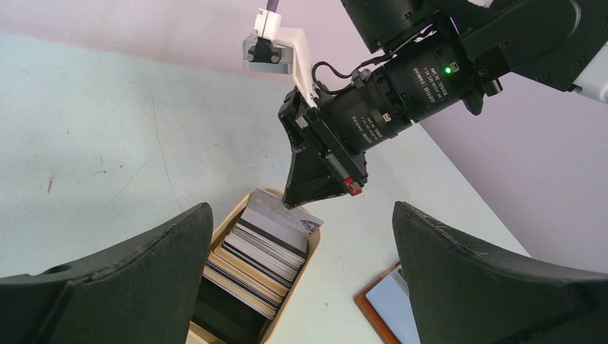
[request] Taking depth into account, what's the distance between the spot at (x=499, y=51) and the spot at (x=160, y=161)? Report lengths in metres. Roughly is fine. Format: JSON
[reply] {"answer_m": 0.37}
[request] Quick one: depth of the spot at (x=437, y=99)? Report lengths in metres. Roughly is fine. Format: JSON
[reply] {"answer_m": 0.23}
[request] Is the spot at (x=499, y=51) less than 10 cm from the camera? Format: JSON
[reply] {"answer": false}
